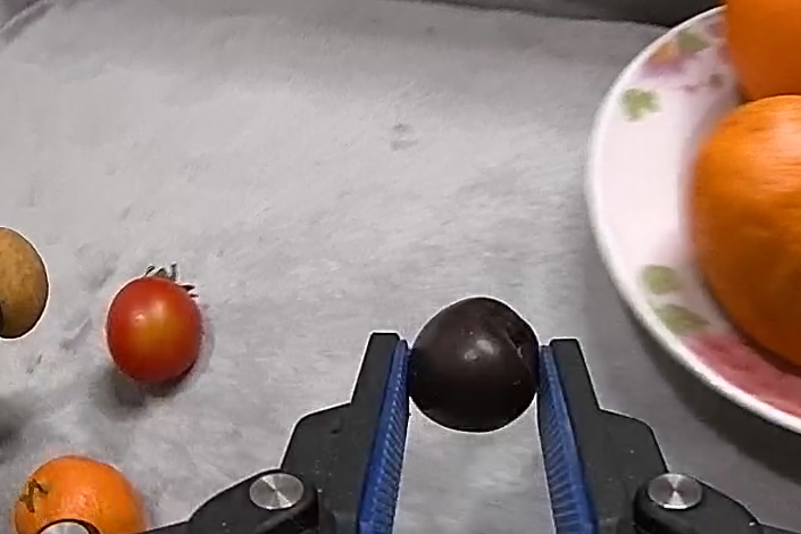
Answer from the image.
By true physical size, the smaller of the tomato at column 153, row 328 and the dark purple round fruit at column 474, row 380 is the dark purple round fruit.
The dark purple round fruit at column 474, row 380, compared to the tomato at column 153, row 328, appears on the right side in the image.
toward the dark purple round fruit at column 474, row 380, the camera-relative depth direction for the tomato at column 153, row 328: closer
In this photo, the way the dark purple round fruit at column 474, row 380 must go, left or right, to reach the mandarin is left.
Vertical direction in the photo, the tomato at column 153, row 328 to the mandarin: down.
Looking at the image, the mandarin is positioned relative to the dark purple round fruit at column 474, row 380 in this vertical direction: down.
